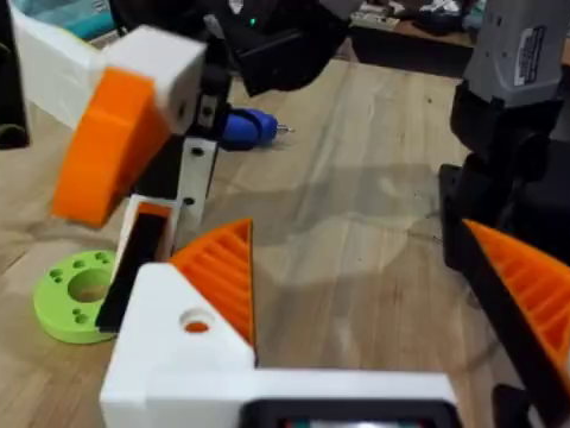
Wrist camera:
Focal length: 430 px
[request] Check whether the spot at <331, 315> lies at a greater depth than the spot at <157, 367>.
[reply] yes
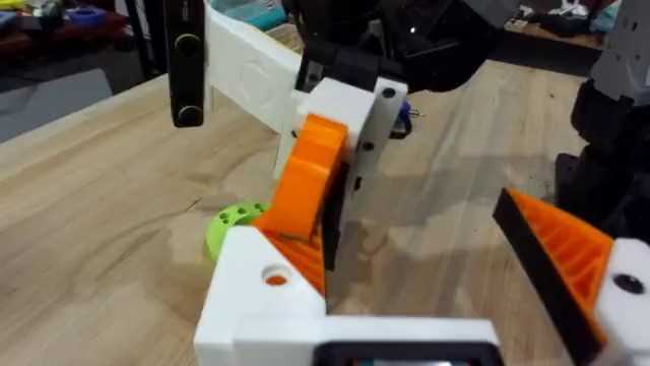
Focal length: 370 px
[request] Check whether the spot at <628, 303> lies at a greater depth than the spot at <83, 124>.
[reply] no
